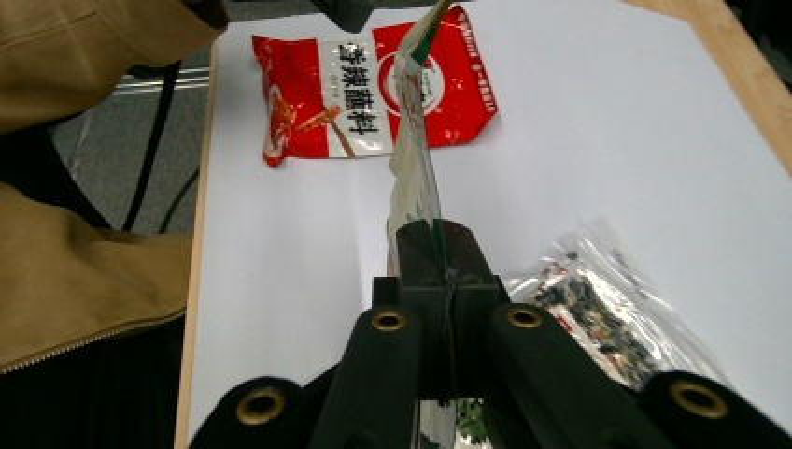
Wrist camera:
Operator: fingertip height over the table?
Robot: 0.199 metres
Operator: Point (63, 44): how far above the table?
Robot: 0.091 metres
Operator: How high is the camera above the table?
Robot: 0.304 metres
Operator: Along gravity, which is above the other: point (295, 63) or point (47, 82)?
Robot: point (47, 82)
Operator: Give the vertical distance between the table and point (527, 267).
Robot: 0.000 metres
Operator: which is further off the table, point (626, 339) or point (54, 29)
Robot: point (54, 29)
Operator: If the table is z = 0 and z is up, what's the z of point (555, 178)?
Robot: 0.000 metres
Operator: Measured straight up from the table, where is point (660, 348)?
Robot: 0.015 metres
